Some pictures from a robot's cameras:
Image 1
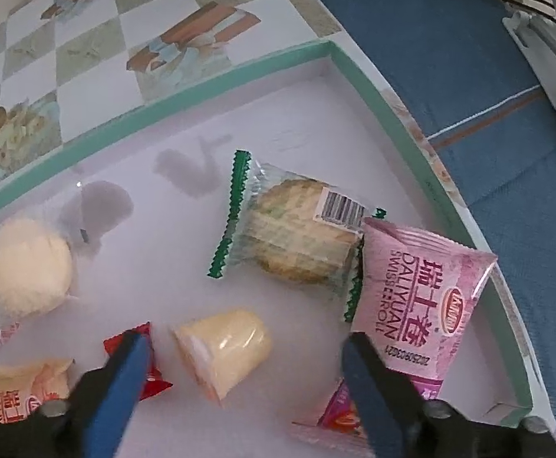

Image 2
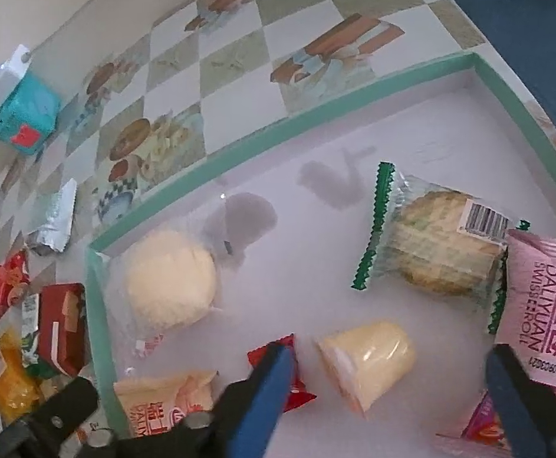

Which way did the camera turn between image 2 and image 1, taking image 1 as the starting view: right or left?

left

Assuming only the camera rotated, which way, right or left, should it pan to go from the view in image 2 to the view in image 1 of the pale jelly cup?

right

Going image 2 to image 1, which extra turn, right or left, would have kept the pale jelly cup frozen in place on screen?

left

